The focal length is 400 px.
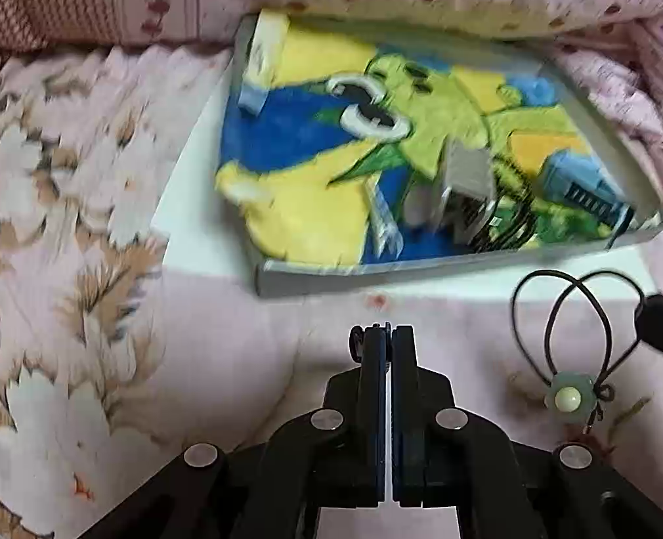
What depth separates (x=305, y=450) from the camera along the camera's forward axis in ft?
0.24

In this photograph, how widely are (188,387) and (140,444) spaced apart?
0.04 meters

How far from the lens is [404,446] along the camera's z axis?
75 mm

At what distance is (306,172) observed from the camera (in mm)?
256

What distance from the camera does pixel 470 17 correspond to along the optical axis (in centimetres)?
28.8

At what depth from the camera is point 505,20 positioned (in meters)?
0.29

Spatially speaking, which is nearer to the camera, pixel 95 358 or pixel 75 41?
pixel 95 358

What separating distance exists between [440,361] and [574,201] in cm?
15.5

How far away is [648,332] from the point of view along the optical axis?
118 mm

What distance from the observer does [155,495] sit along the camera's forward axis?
60 mm

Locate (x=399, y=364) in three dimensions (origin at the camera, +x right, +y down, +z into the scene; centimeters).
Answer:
(1.7, 2.5, 10.3)

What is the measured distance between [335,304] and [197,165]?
128 mm

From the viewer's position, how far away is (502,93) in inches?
14.02

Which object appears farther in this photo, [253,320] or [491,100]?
[491,100]

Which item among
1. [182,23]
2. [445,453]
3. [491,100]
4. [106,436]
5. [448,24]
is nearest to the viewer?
[445,453]

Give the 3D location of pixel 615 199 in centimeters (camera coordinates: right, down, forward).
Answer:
(19.2, -4.5, 22.2)

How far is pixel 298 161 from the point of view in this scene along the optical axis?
25.9cm

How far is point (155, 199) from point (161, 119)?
0.08 meters

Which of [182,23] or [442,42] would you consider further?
[442,42]

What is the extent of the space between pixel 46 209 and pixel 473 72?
0.40 metres

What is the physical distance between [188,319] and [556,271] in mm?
233

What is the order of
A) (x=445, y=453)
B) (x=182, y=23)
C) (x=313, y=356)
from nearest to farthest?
(x=445, y=453)
(x=313, y=356)
(x=182, y=23)

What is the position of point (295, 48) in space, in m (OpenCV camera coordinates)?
(-0.036, -0.187, 0.307)
